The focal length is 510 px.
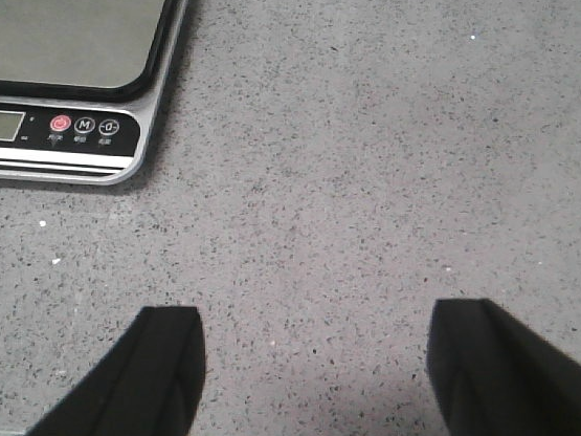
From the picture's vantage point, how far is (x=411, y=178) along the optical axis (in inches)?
12.86

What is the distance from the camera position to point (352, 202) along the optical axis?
0.317 m

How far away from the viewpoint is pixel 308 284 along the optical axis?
0.291 metres

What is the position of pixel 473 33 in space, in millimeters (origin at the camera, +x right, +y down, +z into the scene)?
(142, -144, 395)

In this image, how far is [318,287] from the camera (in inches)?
11.40

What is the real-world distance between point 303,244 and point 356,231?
3.3 cm

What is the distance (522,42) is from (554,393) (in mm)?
380

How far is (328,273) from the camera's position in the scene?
294mm

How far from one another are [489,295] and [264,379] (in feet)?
0.435

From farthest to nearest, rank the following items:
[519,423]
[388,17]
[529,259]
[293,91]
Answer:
[388,17] → [293,91] → [529,259] → [519,423]

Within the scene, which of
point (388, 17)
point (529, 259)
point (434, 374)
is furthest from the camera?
point (388, 17)

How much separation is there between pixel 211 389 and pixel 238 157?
0.143m

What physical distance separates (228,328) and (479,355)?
203 mm

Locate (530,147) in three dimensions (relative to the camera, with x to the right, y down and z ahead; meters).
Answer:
(0.160, -0.047, 0.340)

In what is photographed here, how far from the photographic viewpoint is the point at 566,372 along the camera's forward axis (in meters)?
0.078

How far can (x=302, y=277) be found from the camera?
293 millimetres

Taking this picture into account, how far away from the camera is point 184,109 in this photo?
0.352 m

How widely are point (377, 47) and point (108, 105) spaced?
0.650 feet

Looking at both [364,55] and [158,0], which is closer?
[158,0]

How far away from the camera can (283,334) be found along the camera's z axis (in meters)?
0.277

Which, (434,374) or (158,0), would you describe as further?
(158,0)

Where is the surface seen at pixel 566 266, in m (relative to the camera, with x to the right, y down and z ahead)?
(0.160, 0.028, 0.298)

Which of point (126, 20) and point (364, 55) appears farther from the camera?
point (364, 55)
